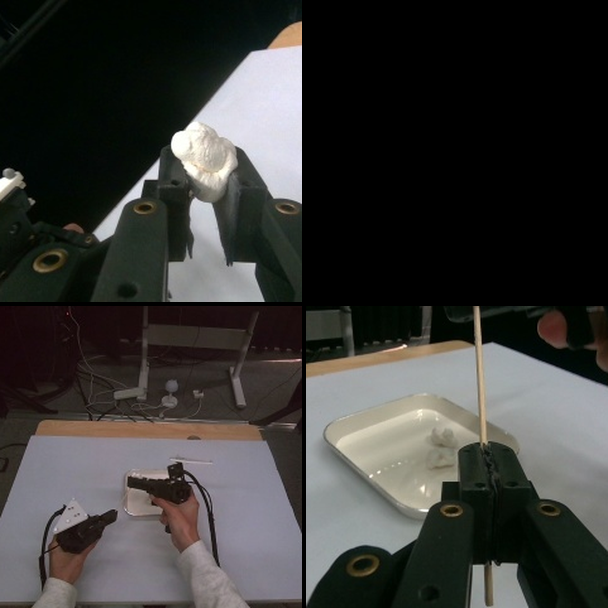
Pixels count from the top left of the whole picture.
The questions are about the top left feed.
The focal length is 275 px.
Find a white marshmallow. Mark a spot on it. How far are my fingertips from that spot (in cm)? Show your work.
Where the fingertips would meet: at (194, 166), depth ~ 11.2 cm
White marshmallow: at (204, 151), depth ~ 9.1 cm
Forward = object depth - fingertip depth = 9.1 - 11.2 = -2.1 cm
Right of the fingertips ~ 0.2 cm
Down from the fingertips ~ -0.6 cm
Straight-line distance = sqrt(forward**2 + right**2 + down**2) = sqrt((-2.1)**2 + 0.2**2 + (-0.6)**2) = 2.2 cm
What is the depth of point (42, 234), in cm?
20.0
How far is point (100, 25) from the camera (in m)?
0.917
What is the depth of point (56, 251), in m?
0.060
